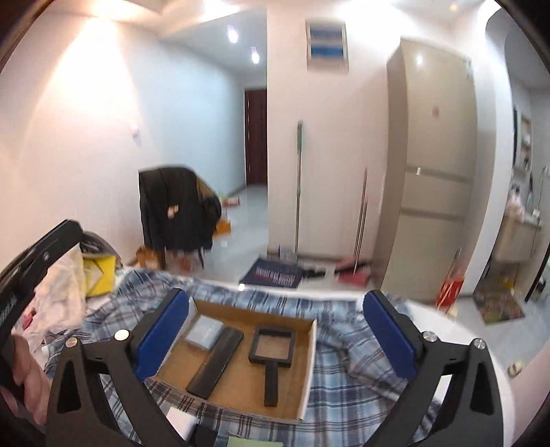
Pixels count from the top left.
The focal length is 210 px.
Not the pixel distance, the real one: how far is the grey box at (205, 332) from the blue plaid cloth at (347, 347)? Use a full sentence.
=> Measured point to point, the grey box at (205, 332) and the blue plaid cloth at (347, 347) are 242 mm apart.
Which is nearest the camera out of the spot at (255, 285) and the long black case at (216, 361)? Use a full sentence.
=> Of the spot at (255, 285) and the long black case at (216, 361), the camera is closer to the long black case at (216, 361).
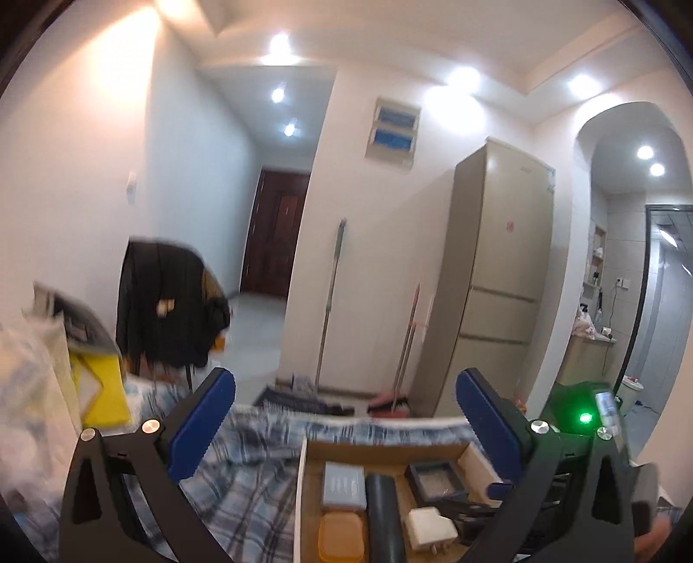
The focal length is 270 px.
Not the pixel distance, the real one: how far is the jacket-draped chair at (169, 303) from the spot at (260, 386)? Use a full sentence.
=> Measured point to point, the jacket-draped chair at (169, 303) and the spot at (260, 386) are 893 mm apart.
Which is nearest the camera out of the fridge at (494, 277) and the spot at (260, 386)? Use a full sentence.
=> Of the fridge at (494, 277) and the spot at (260, 386), the camera is closer to the fridge at (494, 277).
